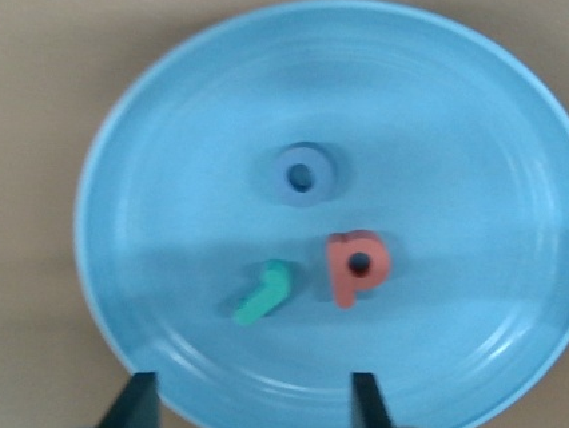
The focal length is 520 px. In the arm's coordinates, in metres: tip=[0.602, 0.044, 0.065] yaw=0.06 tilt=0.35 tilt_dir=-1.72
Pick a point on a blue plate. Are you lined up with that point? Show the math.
Blue plate: pixel (458, 158)
Spot straight below the gripper: (271, 289)
Offset right in the image ≈ 0.073 m
Offset up in the image ≈ 0.056 m
Image right, in the arm's axes = (cos(yaw), sin(yaw)) = (cos(0.06), sin(0.06)) = (0.998, 0.060)
Image up, in the arm's axes = (-sin(yaw), cos(yaw)) = (-0.060, 0.998)
Move = offset right × image right + offset up × image up = 0.073 × (0.998, 0.060) + 0.056 × (-0.060, 0.998) = (0.069, 0.060) m
New position = tip + move = (0.602, 0.044) + (0.069, 0.060) = (0.671, 0.104) m
Length of the move = √(0.069² + 0.060²) = 0.091 m
Lined up (within 0.02 m)? 0.091 ≥ 0.02, so no
